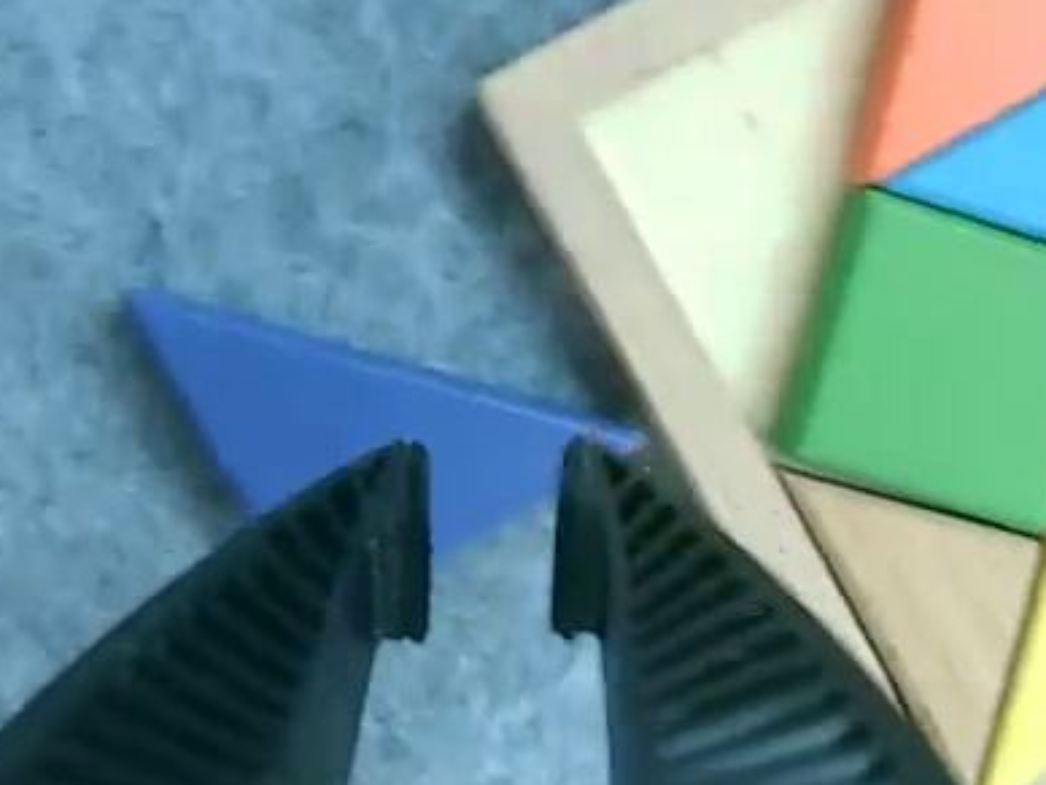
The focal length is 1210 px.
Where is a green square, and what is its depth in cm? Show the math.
Pixel: (952, 343)
Edge pixels: (906, 498), (992, 228)
Size in the image = √((992 - 906)² + (498 - 228)²) = 283 px
Actual size ≈ 3.5 cm
Distance from the camera = focal length × actual size / size in the image = 1210 × 3.5 / 283 = 15.0 cm
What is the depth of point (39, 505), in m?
0.153
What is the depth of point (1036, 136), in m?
0.151
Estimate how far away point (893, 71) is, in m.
0.152
